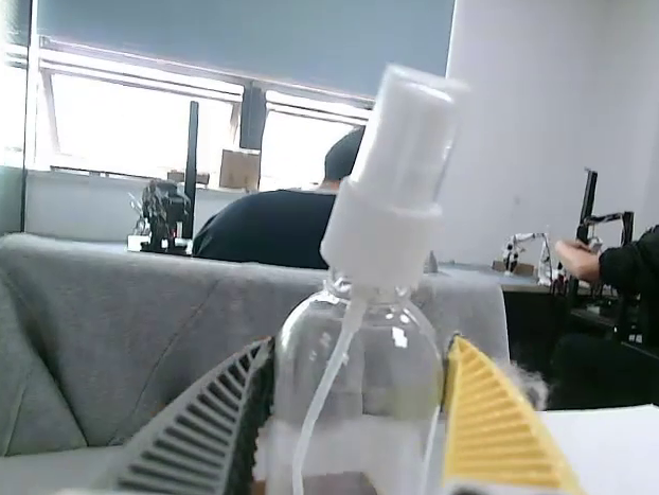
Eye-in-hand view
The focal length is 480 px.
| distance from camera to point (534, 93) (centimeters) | 303 |
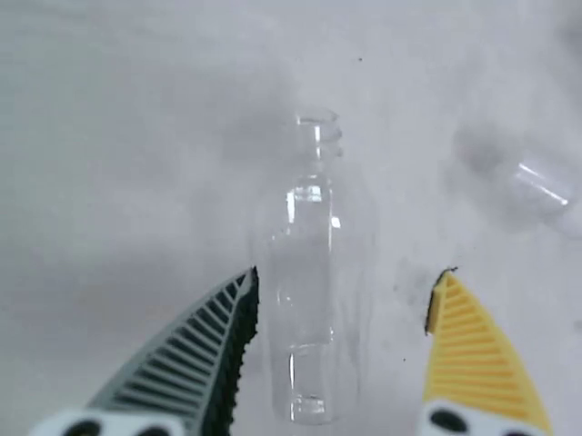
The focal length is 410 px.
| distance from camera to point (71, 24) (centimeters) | 12 |
